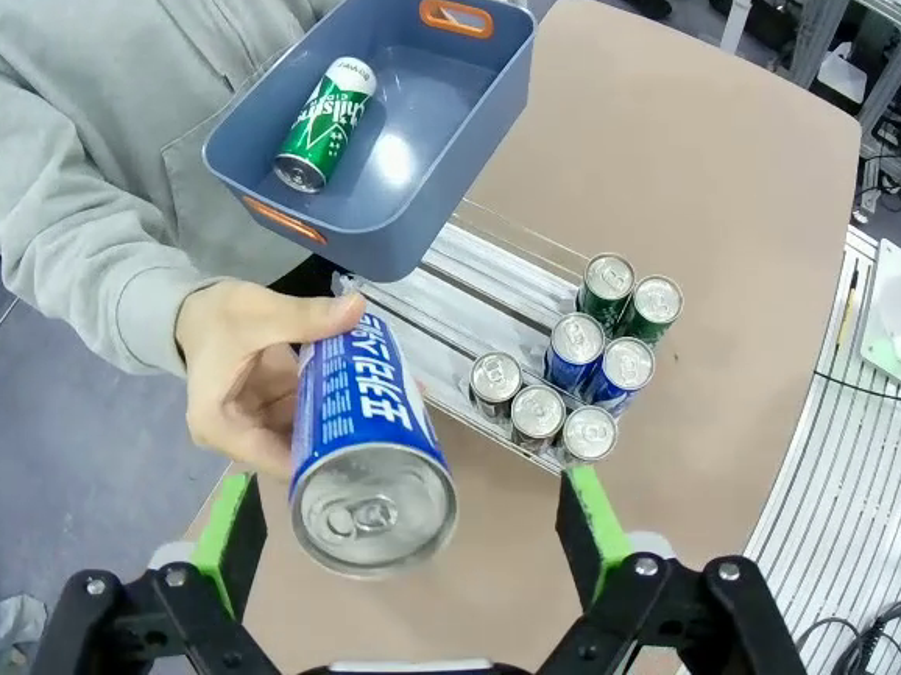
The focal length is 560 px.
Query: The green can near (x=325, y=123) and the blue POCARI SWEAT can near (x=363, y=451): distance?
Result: ~36.8 cm
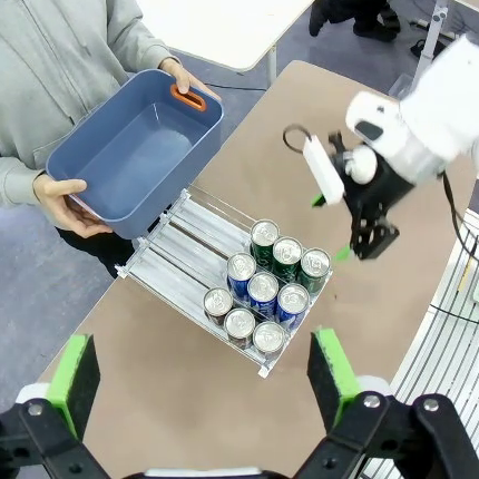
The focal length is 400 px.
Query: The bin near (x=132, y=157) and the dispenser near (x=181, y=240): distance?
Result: ~22.0 cm
